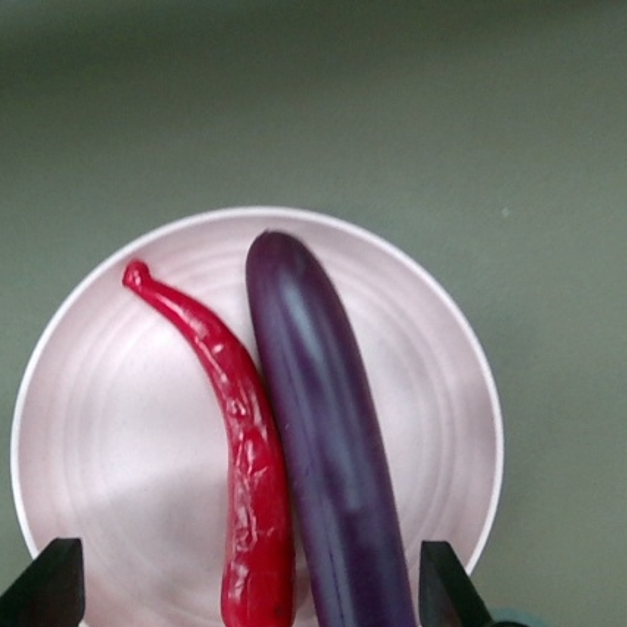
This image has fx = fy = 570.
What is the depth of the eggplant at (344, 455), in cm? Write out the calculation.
Actual size ~ 3.7 cm
Edge pixels: (287, 468), (383, 447)
Apparent size = sqrt((383 - 287)**2 + (468 - 447)**2) = 98 px
Distance from the camera = focal length * actual size / apparent size = 570 * 3.7 / 98 = 21.5 cm
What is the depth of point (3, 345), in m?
0.247
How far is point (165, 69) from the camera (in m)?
0.256
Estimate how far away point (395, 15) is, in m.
0.262
